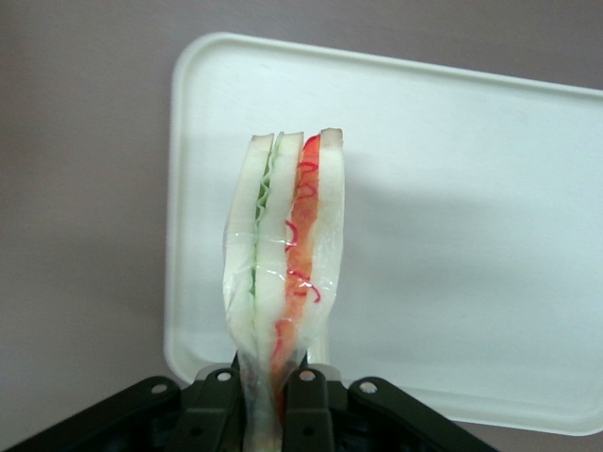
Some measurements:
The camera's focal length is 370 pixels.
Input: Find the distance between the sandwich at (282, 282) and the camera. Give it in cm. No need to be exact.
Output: 13
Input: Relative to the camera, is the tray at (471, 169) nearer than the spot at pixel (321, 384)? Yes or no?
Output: no
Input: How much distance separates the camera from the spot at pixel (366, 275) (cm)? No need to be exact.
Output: 28
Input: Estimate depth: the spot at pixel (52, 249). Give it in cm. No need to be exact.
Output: 28
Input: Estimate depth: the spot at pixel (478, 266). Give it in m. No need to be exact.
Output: 0.28
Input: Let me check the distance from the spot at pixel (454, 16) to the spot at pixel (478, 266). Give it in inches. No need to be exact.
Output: 7
